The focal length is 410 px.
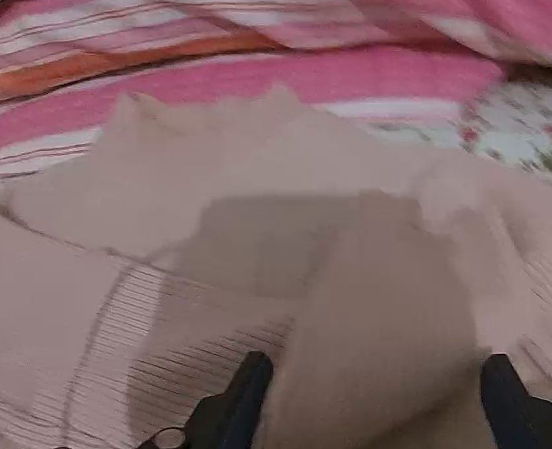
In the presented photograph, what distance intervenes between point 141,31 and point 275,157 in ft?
0.608

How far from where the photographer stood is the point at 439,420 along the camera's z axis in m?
0.105

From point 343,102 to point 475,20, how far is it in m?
0.110

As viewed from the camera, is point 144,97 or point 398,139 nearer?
point 398,139

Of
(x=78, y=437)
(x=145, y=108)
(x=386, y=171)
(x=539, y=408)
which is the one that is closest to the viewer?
(x=539, y=408)

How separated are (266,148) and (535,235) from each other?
14.9cm

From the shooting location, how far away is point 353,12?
25.7 centimetres

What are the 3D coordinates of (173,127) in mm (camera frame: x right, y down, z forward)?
(-72, -65, 267)

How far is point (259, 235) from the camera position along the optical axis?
7.30 inches

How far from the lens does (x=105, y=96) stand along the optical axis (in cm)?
32.6

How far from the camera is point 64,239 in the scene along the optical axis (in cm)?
21.8

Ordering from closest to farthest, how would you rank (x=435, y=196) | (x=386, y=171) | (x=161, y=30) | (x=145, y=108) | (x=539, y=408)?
1. (x=539, y=408)
2. (x=435, y=196)
3. (x=386, y=171)
4. (x=145, y=108)
5. (x=161, y=30)

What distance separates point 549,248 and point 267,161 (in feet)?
0.489

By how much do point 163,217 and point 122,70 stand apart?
210 mm

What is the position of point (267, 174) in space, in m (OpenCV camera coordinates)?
(-0.005, -0.026, 0.214)

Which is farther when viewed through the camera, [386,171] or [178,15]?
[178,15]

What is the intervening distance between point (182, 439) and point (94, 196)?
7.95 inches

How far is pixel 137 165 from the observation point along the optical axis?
9.80 inches

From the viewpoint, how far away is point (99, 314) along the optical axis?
0.565 ft

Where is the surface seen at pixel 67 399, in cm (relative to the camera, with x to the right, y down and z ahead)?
(-9.0, 6.7, 14.1)

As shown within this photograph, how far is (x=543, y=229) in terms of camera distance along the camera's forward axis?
0.509ft

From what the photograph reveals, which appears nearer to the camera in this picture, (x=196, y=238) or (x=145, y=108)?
(x=196, y=238)

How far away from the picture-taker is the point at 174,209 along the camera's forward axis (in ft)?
0.695
